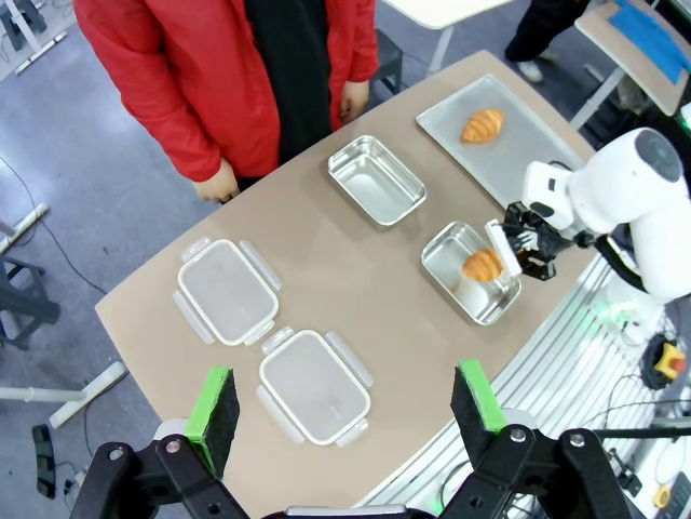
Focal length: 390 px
How far apart are the point at (x=348, y=28) and the point at (x=267, y=160) in real space, point to point? Use cm. Number only.
32.0
The point at (x=55, y=174) — depth? Use cm. Number only.
169.1
Tell me the distance from the viewpoint to the point at (x=327, y=282). Use cm. Number only.
72.4
Which has the larger distance to the camera, the point at (x=267, y=160) or the point at (x=348, y=28)?
point at (x=267, y=160)
